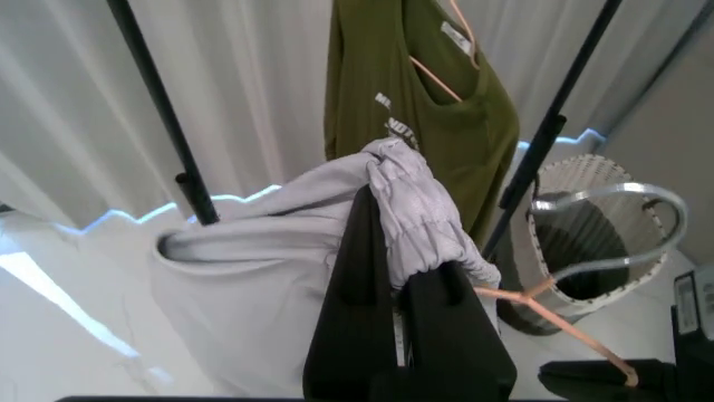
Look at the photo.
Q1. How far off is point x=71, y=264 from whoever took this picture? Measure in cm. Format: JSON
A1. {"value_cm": 133.6}

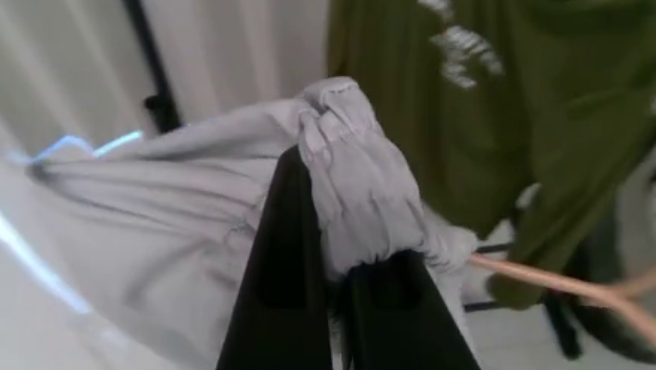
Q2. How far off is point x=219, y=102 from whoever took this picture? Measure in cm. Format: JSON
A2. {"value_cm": 143.2}

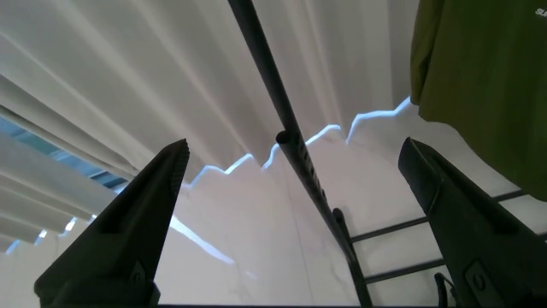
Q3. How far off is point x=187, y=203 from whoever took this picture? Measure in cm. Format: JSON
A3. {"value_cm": 139.1}

